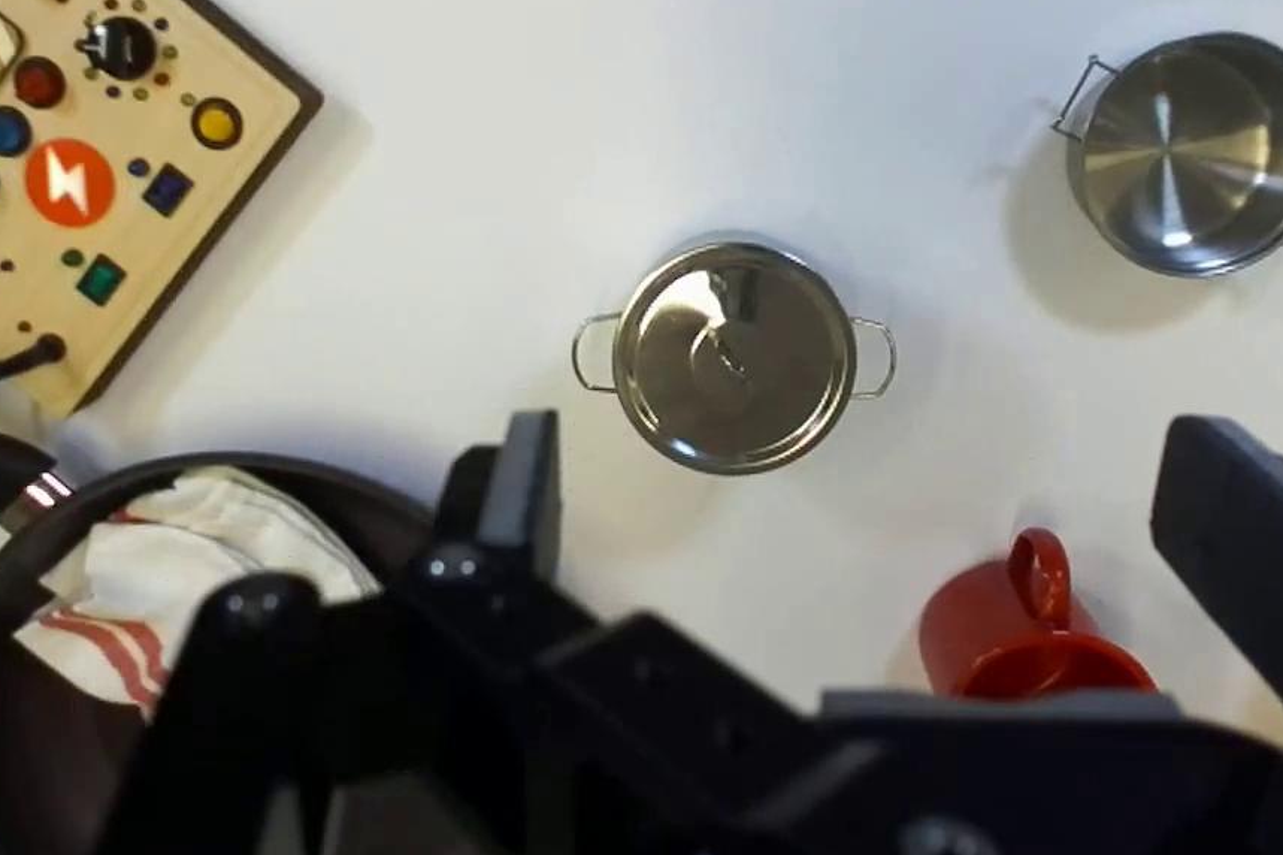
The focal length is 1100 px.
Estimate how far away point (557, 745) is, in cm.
9.4
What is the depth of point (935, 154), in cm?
48.9
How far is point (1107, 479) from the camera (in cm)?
52.1
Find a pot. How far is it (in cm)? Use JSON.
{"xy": [1201, 148], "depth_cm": 46.8}
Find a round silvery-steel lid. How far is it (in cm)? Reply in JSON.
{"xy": [737, 328], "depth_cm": 44.4}
